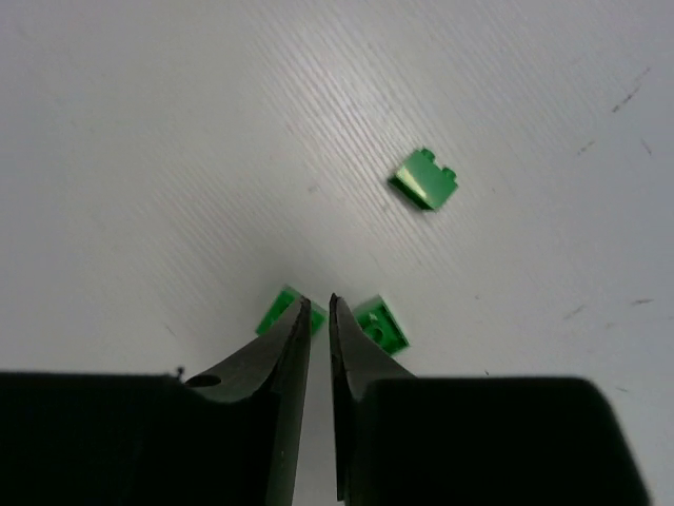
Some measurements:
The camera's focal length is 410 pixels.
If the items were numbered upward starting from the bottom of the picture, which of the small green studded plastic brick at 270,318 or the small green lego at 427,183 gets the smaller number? The small green studded plastic brick.
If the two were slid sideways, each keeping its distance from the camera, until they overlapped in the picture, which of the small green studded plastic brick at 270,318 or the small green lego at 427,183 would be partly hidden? The small green lego.
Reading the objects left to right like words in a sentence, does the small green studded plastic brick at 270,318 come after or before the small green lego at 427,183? Before.
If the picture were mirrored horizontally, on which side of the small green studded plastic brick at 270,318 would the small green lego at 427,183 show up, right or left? Left.
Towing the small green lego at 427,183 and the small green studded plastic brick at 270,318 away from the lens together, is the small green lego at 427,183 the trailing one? No.
